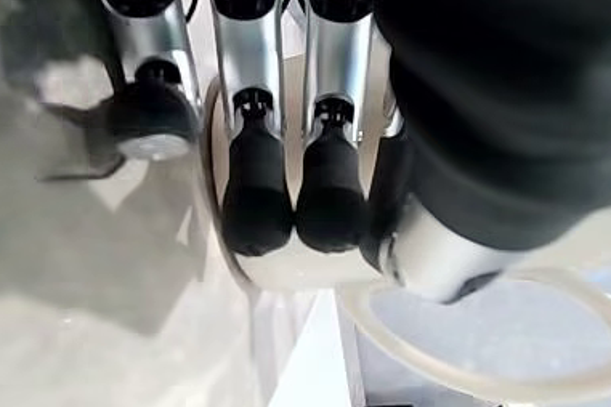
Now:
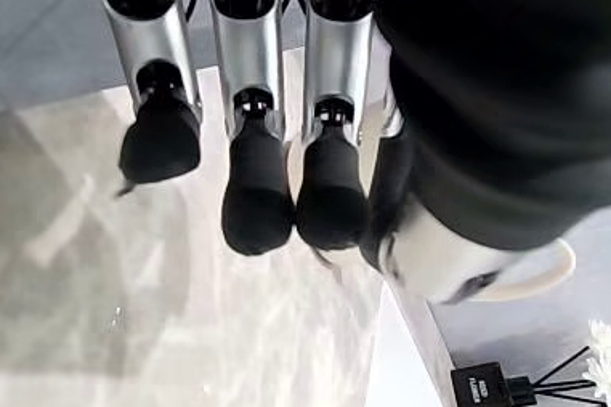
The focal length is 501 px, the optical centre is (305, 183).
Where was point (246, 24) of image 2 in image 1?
on the gripper
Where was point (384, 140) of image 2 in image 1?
on the gripper
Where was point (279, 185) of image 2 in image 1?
on the gripper
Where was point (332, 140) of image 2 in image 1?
on the gripper
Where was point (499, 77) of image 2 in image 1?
on the gripper
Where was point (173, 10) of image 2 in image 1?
on the gripper
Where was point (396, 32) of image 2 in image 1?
on the gripper
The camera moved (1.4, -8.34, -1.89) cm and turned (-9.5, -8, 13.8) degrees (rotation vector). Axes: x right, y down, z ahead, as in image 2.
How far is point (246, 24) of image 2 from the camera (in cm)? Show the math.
Same point in image 1: it moves with the camera, so can't triangulate
Estimated depth ≈ 12.8 cm
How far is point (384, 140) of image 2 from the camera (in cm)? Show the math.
Same point in image 1: it moves with the camera, so can't triangulate
Estimated depth ≈ 11.8 cm
